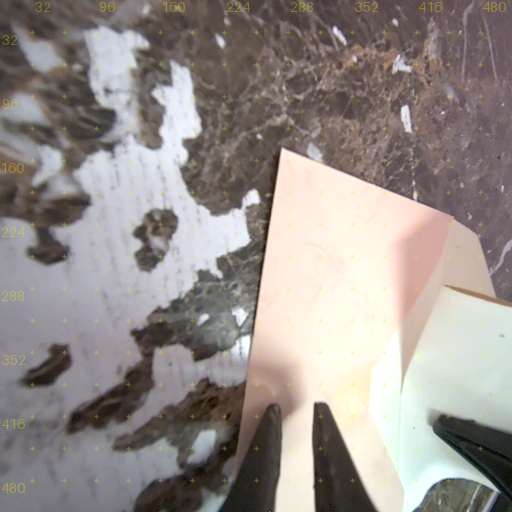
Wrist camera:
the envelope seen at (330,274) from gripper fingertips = 4.8 centimeters.
